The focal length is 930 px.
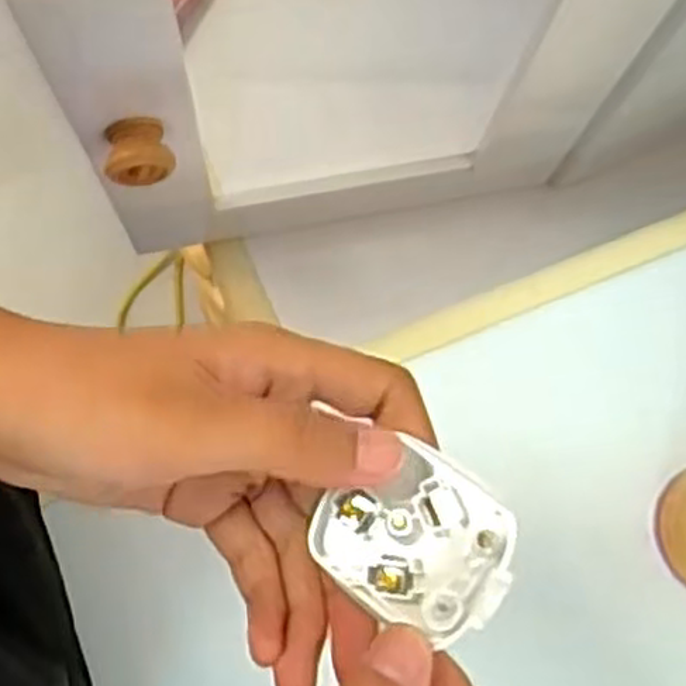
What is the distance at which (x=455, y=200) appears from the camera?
66.2 centimetres

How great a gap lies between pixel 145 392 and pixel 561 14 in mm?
301

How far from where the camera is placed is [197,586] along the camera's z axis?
0.482m

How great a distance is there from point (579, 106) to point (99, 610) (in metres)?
0.381

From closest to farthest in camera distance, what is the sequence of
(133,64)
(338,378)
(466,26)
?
1. (338,378)
2. (133,64)
3. (466,26)

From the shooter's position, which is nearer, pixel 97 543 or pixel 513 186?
pixel 97 543

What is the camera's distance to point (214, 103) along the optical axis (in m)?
0.688

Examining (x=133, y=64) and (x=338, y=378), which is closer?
(x=338, y=378)

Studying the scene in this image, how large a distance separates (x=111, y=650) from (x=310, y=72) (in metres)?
0.418

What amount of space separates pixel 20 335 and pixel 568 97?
1.229 feet

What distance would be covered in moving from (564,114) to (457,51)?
136 mm

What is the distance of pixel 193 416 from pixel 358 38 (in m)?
0.468

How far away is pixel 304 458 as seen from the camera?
0.799 ft

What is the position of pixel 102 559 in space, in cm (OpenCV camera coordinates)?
(-12.3, 10.7, 47.9)

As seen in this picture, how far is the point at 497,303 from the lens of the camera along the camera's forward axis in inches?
19.98

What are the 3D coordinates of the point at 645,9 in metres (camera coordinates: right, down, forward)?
(0.145, -0.161, 0.442)

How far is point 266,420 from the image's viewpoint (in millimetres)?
244

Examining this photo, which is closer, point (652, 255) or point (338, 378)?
point (338, 378)

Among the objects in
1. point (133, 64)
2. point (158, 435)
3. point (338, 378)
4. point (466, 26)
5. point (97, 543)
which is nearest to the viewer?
point (158, 435)

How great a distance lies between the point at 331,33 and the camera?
25.03 inches

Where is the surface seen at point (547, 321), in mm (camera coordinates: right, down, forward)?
(106, -14, 506)

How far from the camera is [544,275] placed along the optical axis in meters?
0.513

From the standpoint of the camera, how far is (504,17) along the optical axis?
24.39 inches
